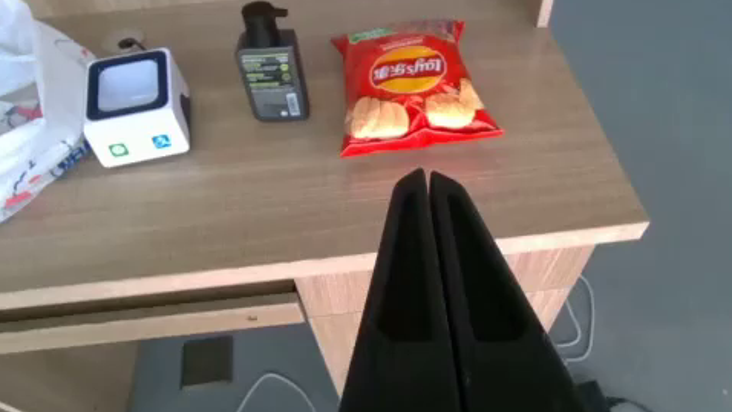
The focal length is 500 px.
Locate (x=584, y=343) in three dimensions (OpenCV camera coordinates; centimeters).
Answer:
(50.9, 32.1, 114.3)

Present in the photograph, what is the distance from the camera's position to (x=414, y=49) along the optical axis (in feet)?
1.858

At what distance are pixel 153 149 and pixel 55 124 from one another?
95 millimetres

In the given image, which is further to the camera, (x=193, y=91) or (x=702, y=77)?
(x=702, y=77)

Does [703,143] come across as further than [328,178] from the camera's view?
Yes

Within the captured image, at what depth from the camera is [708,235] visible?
4.223ft

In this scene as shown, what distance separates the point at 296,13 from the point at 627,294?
1.009 meters

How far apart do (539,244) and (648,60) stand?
1.524 m

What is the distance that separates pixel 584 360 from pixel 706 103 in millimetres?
1002

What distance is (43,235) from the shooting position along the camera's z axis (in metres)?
0.522

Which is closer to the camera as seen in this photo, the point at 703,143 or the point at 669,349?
the point at 669,349

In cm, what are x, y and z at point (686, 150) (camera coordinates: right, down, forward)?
(95.5, -16.5, 145.4)

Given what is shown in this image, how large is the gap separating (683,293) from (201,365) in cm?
118.0

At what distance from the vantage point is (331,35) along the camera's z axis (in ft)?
2.326

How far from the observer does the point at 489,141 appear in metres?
0.568

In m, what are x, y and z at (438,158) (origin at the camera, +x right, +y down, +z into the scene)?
(0.081, -0.053, 0.557)

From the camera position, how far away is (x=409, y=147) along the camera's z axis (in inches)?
21.41

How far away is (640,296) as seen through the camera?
120.3cm

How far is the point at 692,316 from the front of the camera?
45.80 inches

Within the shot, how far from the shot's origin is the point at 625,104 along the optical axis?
1.574 meters

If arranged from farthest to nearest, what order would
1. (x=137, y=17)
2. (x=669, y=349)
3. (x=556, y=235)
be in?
(x=669, y=349)
(x=137, y=17)
(x=556, y=235)

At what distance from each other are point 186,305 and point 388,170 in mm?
270

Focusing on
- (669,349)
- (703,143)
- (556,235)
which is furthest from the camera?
(703,143)
